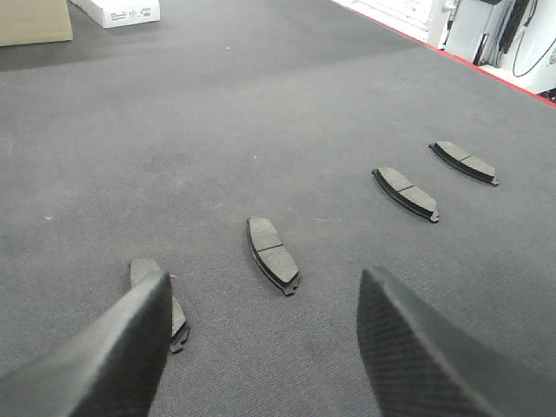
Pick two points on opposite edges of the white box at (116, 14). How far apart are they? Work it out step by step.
Real size ≈ 16.0 cm
Opposite edges: (88, 14), (159, 14)
Size in the image = 159 - 88 = 71 px
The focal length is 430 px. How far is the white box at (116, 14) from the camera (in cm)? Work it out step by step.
Depth = focal length · real size / size in the image = 430 · 16.0 / 71 = 96.9 cm
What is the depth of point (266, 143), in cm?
64.9
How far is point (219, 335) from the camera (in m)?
0.396
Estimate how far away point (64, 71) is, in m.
0.788
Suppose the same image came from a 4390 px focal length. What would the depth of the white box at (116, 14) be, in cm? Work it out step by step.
Depth = focal length · real size / size in the image = 4390 · 16.0 / 71 = 989.3 cm
